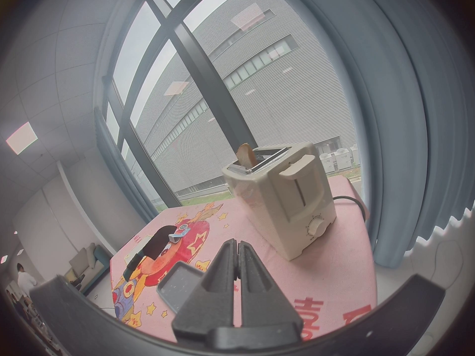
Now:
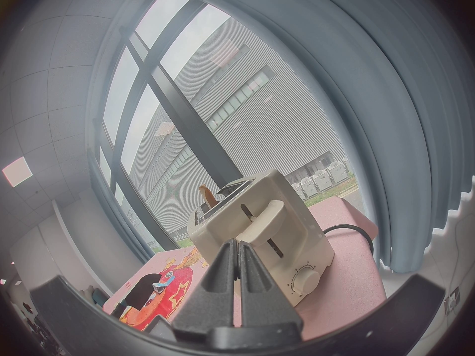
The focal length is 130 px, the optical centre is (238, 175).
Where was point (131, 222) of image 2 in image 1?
[137, 180]
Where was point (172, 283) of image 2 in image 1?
[188, 234]
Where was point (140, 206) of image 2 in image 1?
[148, 165]
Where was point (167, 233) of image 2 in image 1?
[172, 192]
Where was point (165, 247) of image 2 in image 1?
[170, 205]
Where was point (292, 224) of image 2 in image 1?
[316, 183]
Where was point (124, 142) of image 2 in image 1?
[136, 99]
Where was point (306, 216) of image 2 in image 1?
[325, 179]
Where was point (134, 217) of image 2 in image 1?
[140, 174]
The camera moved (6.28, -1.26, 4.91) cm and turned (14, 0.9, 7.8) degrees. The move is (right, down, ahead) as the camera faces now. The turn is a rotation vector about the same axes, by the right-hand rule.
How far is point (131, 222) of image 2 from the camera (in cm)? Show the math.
Match in image 1: (137, 180)
Lens distortion: too large to triangulate
Depth by eye ≈ 170.5 cm
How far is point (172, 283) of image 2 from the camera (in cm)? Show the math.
Match in image 1: (188, 234)
Lens distortion: too large to triangulate
Depth by eye ≈ 32.5 cm
